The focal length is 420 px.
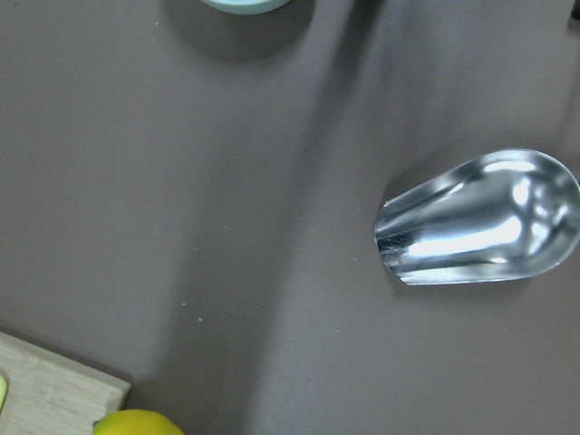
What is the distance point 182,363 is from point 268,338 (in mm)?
79

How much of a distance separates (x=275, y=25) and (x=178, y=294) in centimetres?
24.7

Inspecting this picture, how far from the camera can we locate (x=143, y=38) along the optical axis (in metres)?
0.368

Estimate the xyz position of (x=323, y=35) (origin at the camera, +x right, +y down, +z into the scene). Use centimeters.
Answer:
(2.7, -15.5, 35.9)

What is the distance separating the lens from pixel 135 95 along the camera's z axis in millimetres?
368

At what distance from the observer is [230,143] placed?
363 millimetres

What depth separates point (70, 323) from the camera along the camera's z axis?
0.370 metres

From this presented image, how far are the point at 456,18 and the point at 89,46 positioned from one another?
0.319 meters

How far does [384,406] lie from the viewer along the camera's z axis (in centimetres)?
35.3

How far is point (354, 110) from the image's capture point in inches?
14.05

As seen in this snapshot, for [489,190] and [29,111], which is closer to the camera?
[489,190]

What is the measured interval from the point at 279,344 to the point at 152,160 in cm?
19.4

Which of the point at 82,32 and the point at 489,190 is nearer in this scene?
the point at 489,190

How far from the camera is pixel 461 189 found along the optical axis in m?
0.324

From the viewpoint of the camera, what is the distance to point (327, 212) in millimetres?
357

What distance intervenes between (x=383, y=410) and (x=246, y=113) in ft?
0.914

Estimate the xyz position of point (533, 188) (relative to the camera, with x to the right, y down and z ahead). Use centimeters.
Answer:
(18.3, -2.1, 31.6)

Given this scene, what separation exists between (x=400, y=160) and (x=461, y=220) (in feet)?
0.232

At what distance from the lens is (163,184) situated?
36.6 centimetres

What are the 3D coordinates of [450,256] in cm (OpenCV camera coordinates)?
(12.6, 3.1, 33.0)
